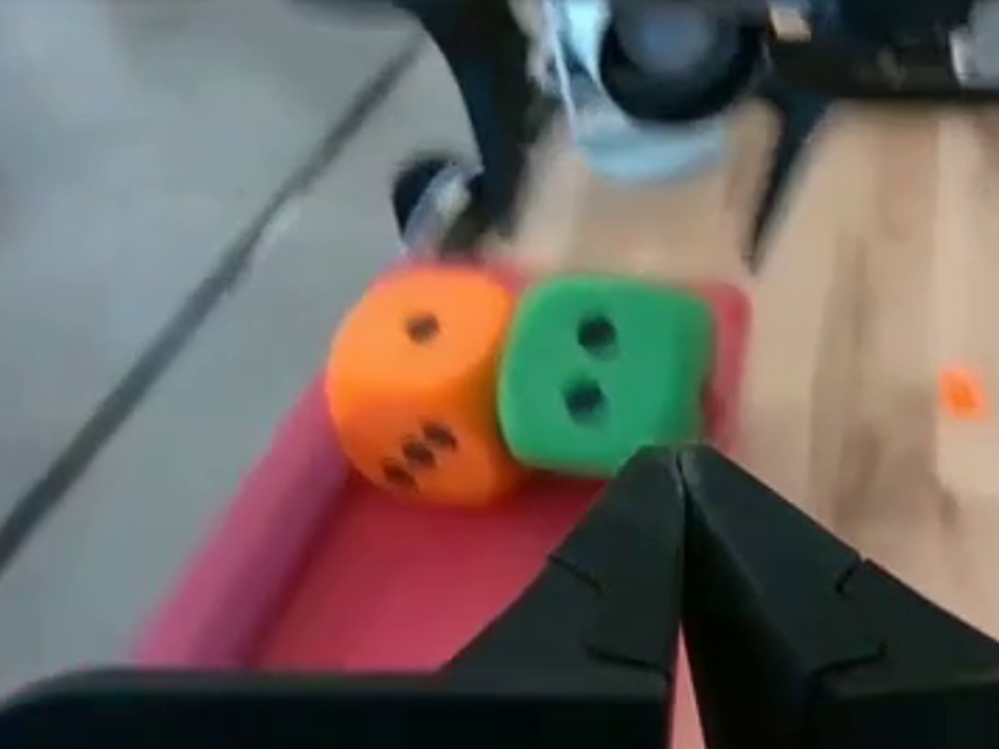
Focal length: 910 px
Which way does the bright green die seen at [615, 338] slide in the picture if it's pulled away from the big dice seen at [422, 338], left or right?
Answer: right
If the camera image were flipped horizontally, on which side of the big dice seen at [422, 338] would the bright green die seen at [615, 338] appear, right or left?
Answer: left
